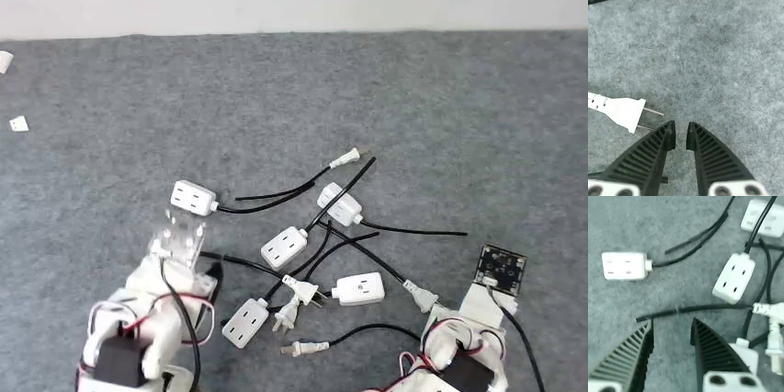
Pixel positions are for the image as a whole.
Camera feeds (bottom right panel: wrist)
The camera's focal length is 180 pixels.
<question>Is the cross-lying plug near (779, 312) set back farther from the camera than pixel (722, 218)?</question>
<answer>No</answer>
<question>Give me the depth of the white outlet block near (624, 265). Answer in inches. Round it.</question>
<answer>8 inches</answer>
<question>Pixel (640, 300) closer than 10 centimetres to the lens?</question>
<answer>No</answer>
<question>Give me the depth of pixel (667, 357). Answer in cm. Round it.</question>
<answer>20 centimetres</answer>
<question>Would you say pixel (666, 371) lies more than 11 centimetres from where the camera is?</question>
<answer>Yes</answer>
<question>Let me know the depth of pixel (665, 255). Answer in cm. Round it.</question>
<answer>24 centimetres</answer>
